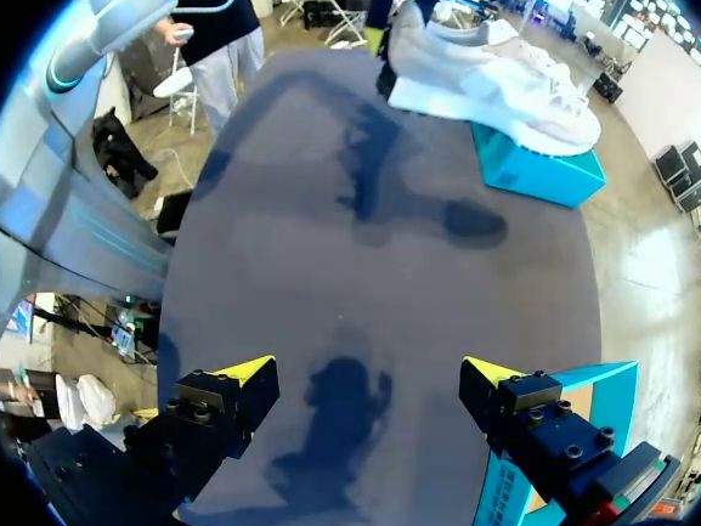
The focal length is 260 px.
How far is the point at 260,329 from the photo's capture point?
1.306 feet

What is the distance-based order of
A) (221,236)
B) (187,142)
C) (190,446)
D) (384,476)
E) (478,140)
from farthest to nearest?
(187,142) → (478,140) → (221,236) → (384,476) → (190,446)

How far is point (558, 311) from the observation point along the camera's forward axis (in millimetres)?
397

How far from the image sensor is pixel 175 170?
1.439 metres

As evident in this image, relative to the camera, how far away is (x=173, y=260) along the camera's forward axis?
0.437 meters

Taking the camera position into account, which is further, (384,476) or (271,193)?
(271,193)

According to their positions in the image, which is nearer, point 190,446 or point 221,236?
point 190,446

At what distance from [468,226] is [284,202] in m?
0.355

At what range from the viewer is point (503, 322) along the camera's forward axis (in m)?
0.396

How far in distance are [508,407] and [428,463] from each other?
39.5 cm

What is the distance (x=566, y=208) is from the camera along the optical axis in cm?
47.5

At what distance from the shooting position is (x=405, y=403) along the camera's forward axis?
0.360 m

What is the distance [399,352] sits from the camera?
1.267 feet

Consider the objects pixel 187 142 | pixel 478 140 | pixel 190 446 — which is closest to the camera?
pixel 190 446

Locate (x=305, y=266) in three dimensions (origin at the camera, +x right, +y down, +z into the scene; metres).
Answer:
(-0.076, 0.006, 0.431)

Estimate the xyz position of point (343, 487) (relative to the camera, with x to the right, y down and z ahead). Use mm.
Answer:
(-22, 381, 310)

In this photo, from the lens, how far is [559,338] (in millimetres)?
379

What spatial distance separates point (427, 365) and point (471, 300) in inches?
5.43

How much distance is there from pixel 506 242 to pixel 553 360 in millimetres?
268

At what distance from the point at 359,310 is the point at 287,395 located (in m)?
0.185

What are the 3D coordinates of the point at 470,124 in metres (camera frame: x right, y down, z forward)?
(0.303, -0.363, 0.540)

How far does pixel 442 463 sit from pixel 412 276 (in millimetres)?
344

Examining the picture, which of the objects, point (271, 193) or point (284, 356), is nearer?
point (284, 356)
